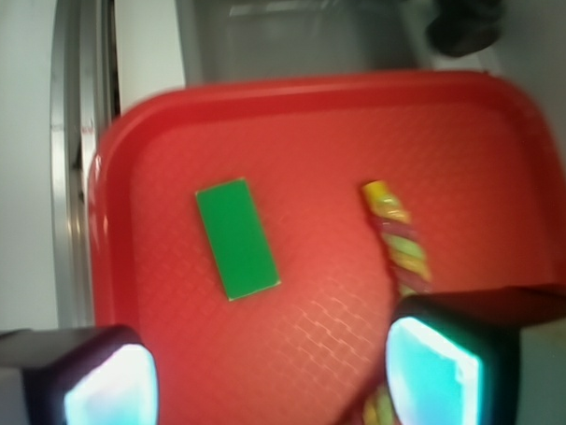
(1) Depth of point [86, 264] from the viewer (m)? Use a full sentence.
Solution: The depth of point [86, 264] is 0.153 m.
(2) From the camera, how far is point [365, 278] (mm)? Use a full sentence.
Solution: Point [365, 278] sits 174 mm from the camera.
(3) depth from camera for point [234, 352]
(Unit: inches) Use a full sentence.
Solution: The z-distance from the camera to point [234, 352] is 6.2 in.
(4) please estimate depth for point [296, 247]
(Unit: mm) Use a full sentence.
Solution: Relative to the camera, point [296, 247] sits at a depth of 174 mm.
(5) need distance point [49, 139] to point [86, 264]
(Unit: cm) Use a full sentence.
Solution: The estimated distance from point [86, 264] to point [49, 139] is 7.5 cm.
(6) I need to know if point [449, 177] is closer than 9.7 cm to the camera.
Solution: No.
